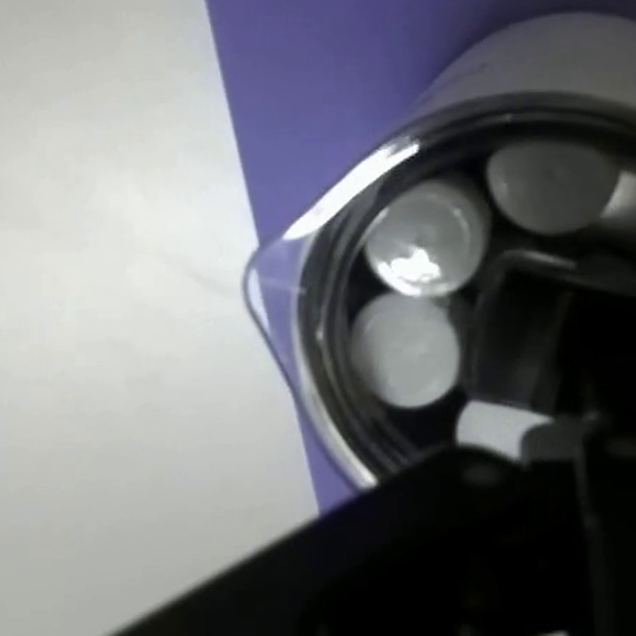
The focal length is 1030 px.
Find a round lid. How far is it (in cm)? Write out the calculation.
Location: (401, 336)
Opposite edges: (405, 296), (405, 408)
Size in the image = 408 - 296 = 112 px
Real size ≈ 2.0 cm
Depth = focal length * real size / size in the image = 1030 * 2.0 / 112 = 18.4 cm
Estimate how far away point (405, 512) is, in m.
0.11
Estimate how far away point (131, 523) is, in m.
0.31
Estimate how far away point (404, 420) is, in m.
0.18
